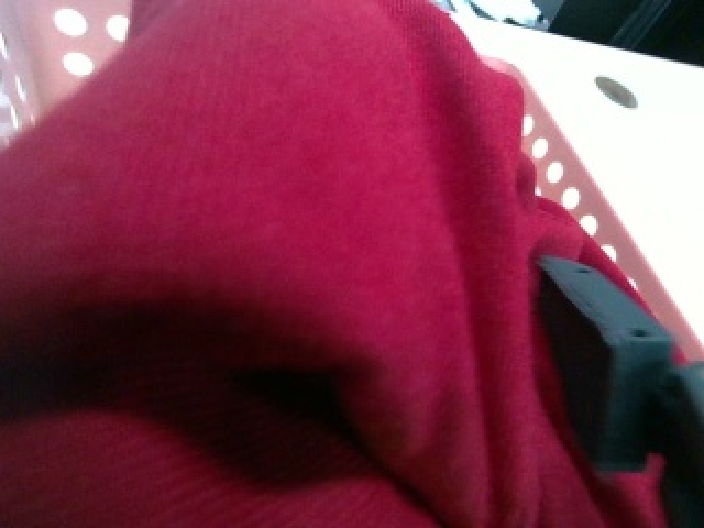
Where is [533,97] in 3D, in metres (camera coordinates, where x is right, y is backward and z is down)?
(0.086, -0.218, -0.079)

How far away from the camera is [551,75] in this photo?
41.4cm

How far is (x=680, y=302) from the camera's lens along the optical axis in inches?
11.24

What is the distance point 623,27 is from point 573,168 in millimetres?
1642

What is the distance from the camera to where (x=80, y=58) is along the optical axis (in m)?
0.181

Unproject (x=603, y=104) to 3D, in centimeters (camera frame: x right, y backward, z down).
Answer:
(22.9, -41.4, -14.5)

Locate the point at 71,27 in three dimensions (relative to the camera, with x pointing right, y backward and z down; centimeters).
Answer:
(-9.6, -17.3, -8.2)

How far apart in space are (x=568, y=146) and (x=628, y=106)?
0.294 metres

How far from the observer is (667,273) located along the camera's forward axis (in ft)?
0.978

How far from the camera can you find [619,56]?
488 millimetres

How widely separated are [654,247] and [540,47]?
9.31 inches

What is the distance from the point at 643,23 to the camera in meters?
1.387

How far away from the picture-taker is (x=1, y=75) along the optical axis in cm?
15.0

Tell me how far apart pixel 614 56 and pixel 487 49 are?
18.2 centimetres

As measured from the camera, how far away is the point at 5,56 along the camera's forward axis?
0.511 feet

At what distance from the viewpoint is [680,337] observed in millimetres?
155

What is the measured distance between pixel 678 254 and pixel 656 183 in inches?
2.93
